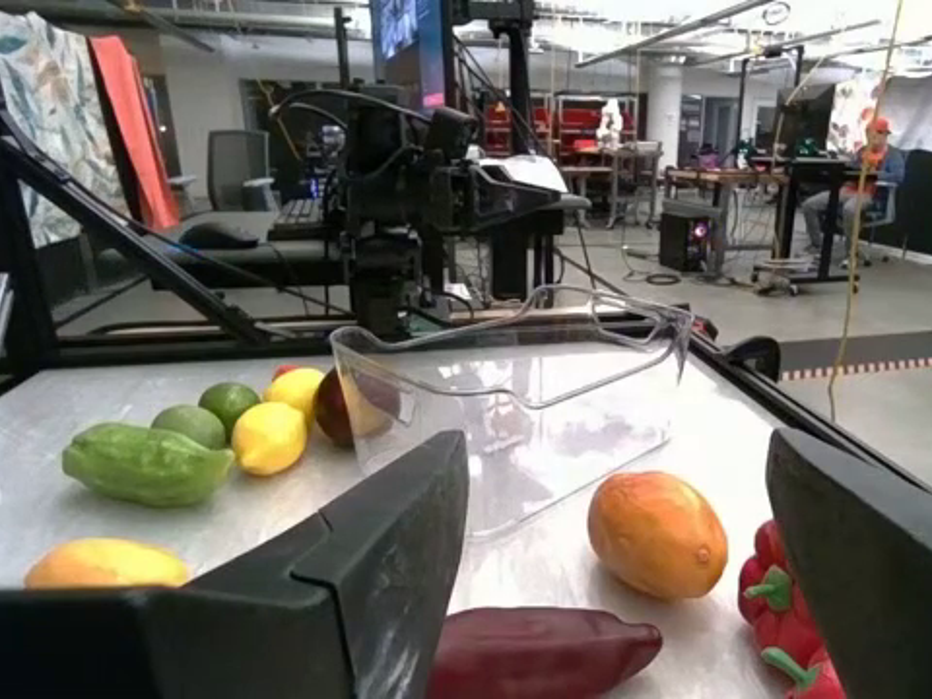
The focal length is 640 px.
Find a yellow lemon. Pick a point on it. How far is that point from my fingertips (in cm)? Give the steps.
Where the fingertips would meet: at (618, 463), depth: about 10.9 cm
Yellow lemon: at (268, 433), depth: about 45.6 cm
Ahead = object depth - fingertip depth = 45.6 - 10.9 = 34.7 cm
Right of the fingertips: about -21.8 cm
Down from the fingertips: about 3.8 cm
Straight-line distance = sqrt(ahead^2 + right^2 + down^2) = sqrt(34.7^2 + (-21.8)^2 + 3.8^2) = 41.2 cm
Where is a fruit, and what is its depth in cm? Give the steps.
Location: (657, 532)
Opposite edges: (589, 535), (725, 535)
Size in the image = 725 - 589 = 136 px
Actual size: about 7.3 cm
Depth = focal length * actual size / size in the image = 640 * 7.3 / 136 = 34.4 cm
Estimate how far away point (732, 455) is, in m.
0.517
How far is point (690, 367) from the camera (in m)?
0.711
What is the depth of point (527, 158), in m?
1.449
